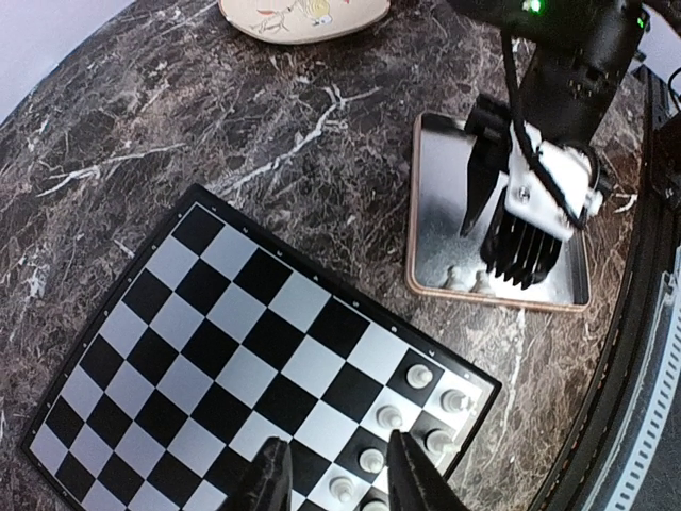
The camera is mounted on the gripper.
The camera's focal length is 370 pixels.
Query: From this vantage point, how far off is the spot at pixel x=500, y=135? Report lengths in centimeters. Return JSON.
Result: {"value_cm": 19.6}
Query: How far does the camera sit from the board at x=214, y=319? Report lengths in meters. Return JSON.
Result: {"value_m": 0.242}
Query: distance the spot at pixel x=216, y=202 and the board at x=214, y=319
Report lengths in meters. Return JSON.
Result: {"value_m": 0.090}
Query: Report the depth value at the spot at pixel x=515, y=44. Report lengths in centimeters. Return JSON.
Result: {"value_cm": 38.0}
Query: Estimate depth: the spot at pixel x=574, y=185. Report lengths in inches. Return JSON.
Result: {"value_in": 5.9}
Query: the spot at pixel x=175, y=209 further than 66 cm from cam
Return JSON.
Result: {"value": false}
